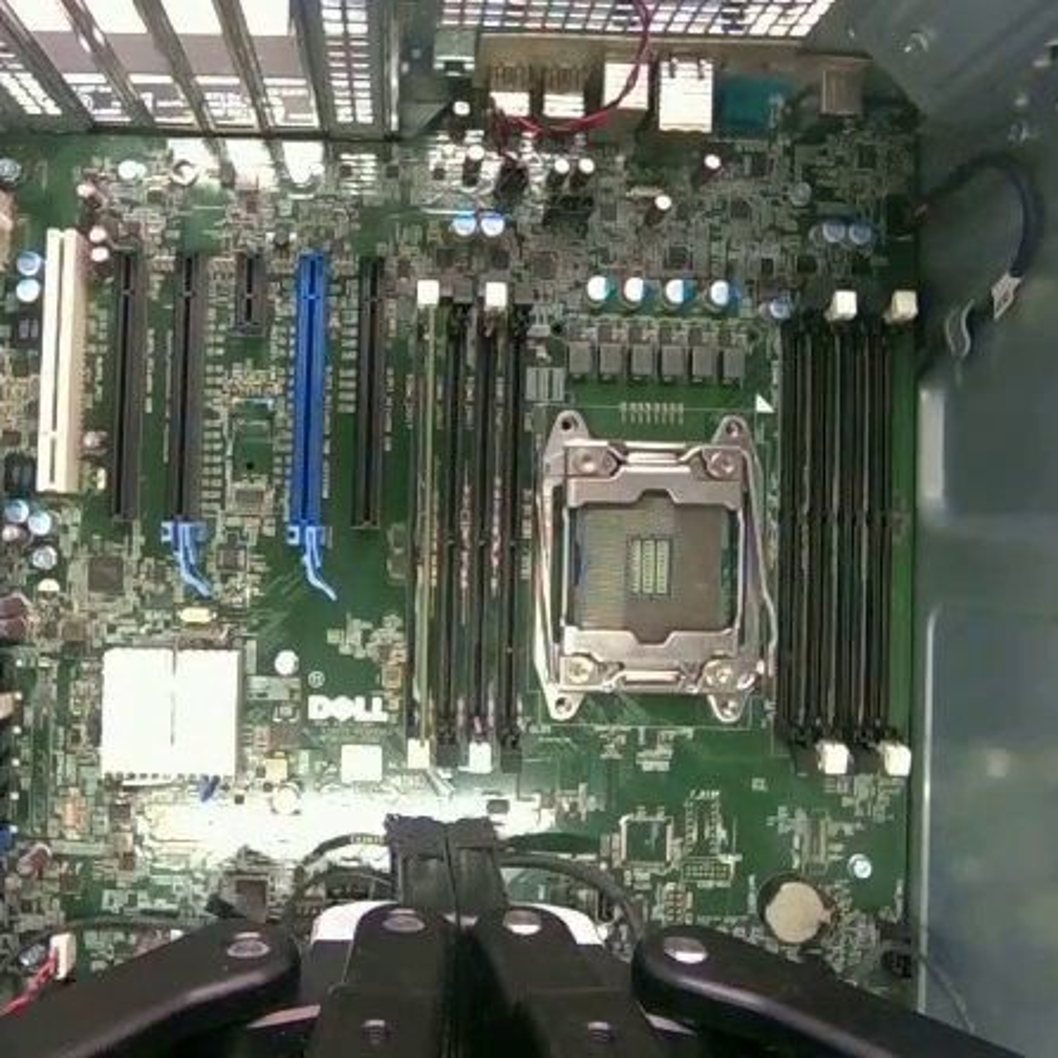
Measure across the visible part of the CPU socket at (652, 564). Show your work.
Physical span ≈ 8.3 cm
Opposite edges: (652, 444), (652, 693)
Apparent span = 693 − 444 = 249 px
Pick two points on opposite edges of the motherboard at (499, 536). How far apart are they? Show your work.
Physical span ≈ 30.4 cm
Opposite edges: (4, 532), (910, 541)
Apparent span = √((910 − 4)² + (541 − 532)²) = 906 px
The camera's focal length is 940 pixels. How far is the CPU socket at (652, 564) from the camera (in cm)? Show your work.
Depth = focal length × physical span / apparent span = 940 × 8.3 / 249 = 31.3 cm
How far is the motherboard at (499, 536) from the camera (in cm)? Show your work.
Depth = focal length × physical span / apparent span = 940 × 30.4 / 906 = 31.5 cm
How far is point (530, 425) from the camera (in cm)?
31.7
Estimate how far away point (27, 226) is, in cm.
31.8
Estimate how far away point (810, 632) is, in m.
0.31
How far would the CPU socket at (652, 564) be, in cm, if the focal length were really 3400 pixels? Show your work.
Depth = focal length × physical span / apparent span = 3400 × 8.3 / 249 = 113.3 cm
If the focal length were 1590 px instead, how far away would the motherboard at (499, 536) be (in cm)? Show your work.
Depth = focal length × physical span / apparent span = 1590 × 30.4 / 906 = 53.4 cm
